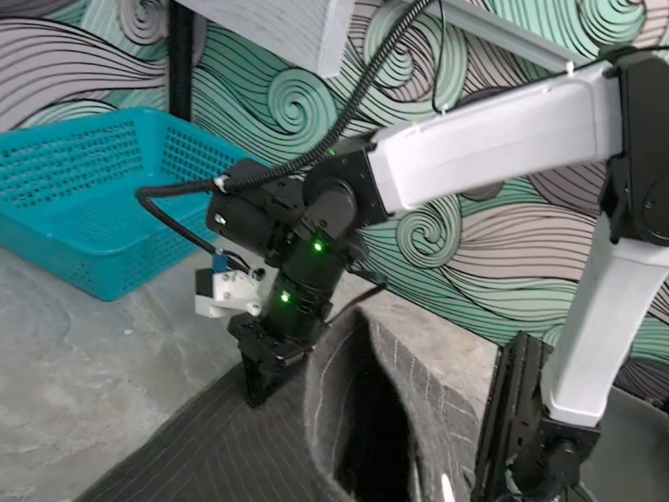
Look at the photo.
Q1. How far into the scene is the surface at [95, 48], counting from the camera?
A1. roughly 75 cm

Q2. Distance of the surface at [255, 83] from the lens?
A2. roughly 83 cm

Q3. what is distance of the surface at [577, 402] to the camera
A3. roughly 37 cm

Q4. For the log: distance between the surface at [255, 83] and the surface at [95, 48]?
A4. roughly 22 cm

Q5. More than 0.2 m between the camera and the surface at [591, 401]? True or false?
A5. true

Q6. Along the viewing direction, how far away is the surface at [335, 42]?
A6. roughly 66 cm

